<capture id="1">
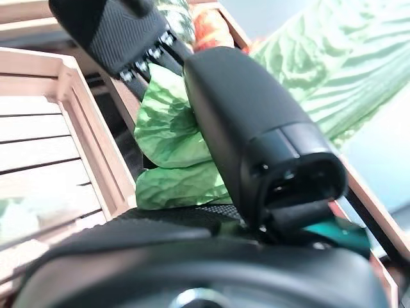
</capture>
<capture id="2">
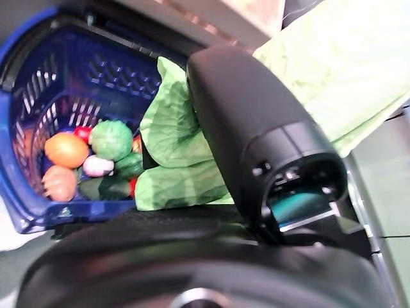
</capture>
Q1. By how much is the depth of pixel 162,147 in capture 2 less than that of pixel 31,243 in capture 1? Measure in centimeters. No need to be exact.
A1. 26

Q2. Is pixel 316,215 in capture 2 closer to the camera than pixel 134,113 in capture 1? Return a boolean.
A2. True

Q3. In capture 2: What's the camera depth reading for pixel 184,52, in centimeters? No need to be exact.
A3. 38

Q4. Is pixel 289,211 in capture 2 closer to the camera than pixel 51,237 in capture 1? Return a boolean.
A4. True

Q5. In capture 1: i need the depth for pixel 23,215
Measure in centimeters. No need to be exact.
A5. 38

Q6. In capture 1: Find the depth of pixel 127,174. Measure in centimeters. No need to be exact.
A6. 42

